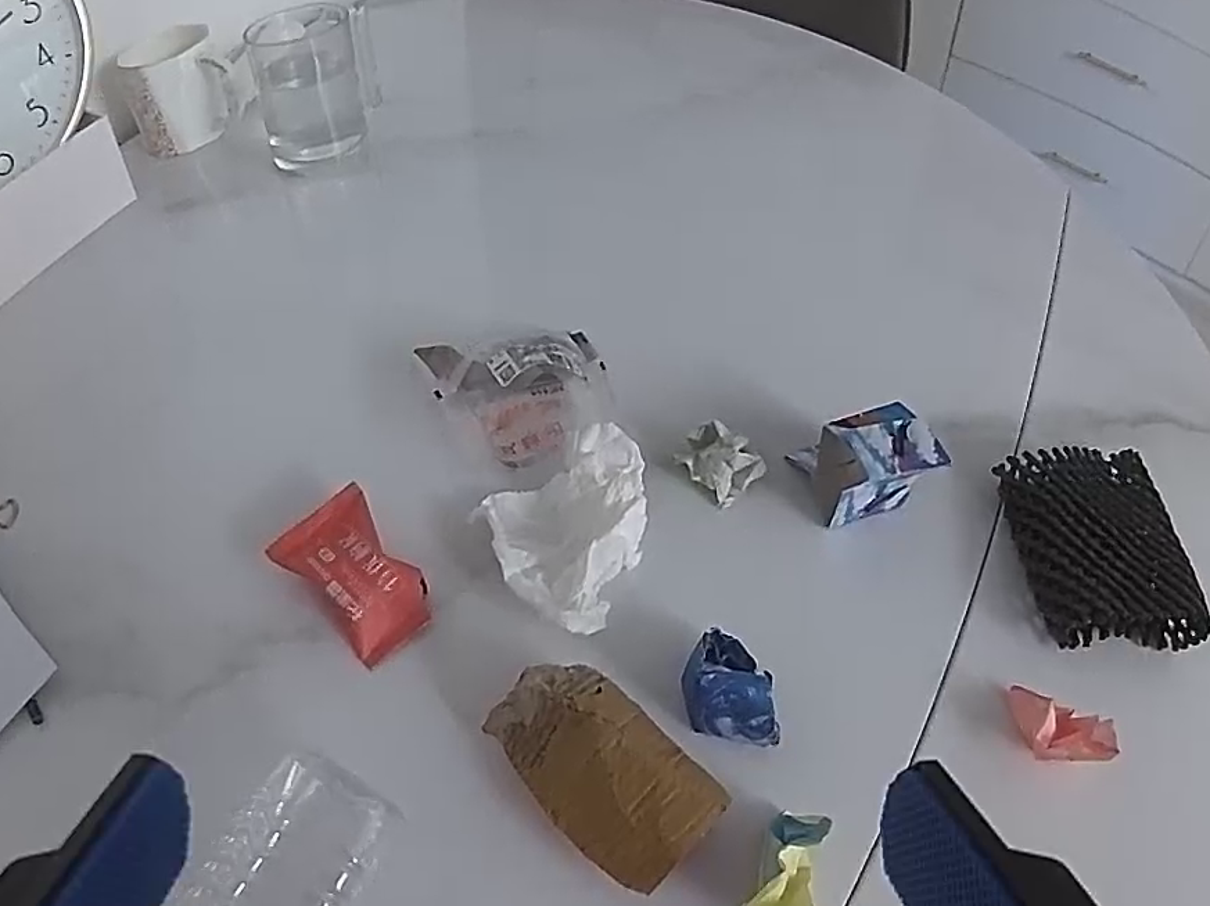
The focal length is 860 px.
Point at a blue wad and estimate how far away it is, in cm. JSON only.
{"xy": [725, 683], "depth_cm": 34.4}
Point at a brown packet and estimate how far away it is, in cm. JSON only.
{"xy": [600, 797], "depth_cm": 31.7}
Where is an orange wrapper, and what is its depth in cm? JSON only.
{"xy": [351, 576], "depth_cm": 39.0}
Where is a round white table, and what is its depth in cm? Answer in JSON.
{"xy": [684, 197], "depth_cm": 58.4}
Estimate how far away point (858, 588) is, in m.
0.404
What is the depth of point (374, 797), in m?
0.355
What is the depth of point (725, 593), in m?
0.405
